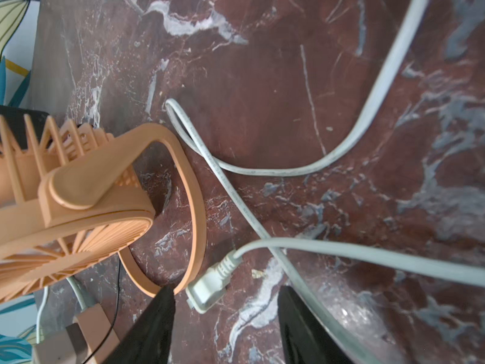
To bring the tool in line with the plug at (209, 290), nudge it left.
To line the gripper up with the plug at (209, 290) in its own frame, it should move 0.011 m left and 0.029 m down.
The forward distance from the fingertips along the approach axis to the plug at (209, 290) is 0.025 m.
